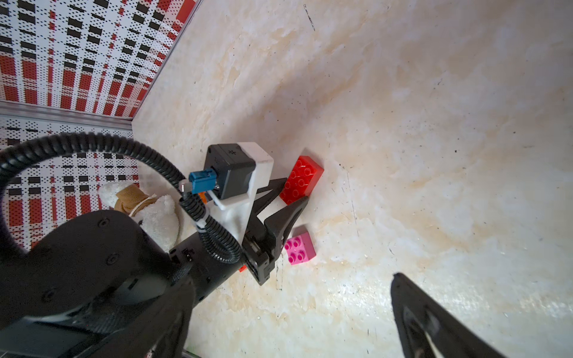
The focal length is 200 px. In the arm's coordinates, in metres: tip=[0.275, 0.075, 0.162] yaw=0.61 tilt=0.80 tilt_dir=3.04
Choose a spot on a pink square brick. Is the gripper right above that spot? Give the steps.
Pink square brick: at (299, 248)
Going straight down, the gripper lands at: (377, 229)
Gap right in the picture ~ -0.093 m
Gap up in the picture ~ -0.033 m
Picture right, in the arm's axes = (cos(yaw), sin(yaw)) = (cos(0.61), sin(0.61)) = (0.820, 0.573)
Picture up, in the arm's axes = (-sin(yaw), cos(yaw)) = (-0.573, 0.820)
Move = gap right * picture right + gap up * picture up = -0.093 * (0.820, 0.573) + (-0.033) * (-0.573, 0.820) = (-0.057, -0.080) m
Goal = tip + move = (0.275, 0.075) + (-0.057, -0.080) = (0.218, -0.005) m
Length of the move = sqrt((-0.057)**2 + (-0.080)**2) = 0.098 m
Lined up (within 0.02 m)? 0.098 >= 0.02, so no
